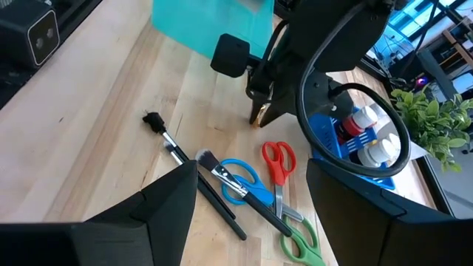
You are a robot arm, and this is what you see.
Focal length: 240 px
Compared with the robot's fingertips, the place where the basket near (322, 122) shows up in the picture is higher.
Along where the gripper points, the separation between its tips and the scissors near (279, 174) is 18.7 cm.
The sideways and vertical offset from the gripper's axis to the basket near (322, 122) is 12.7 cm to the right and 6.6 cm down.
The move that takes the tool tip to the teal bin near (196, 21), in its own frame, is 6.7 cm to the left, 8.2 cm up and 27.6 cm forward.
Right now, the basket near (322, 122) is 30.7 cm from the gripper tips.
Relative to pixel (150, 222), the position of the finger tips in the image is higher.
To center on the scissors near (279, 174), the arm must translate right.
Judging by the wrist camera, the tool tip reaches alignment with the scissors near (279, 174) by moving down.
